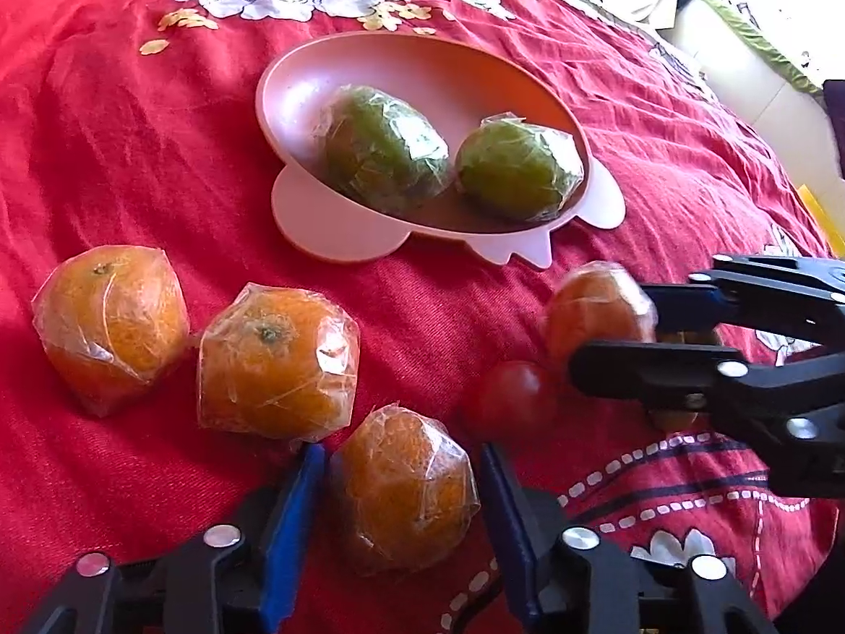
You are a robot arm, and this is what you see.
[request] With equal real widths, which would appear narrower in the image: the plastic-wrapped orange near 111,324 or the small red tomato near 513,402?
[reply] the small red tomato
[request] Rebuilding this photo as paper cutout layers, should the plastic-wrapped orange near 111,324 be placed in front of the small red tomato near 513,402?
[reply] yes
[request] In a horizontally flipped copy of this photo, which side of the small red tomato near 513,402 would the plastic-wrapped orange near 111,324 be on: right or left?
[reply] right
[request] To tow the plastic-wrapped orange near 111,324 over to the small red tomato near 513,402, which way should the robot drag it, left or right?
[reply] right
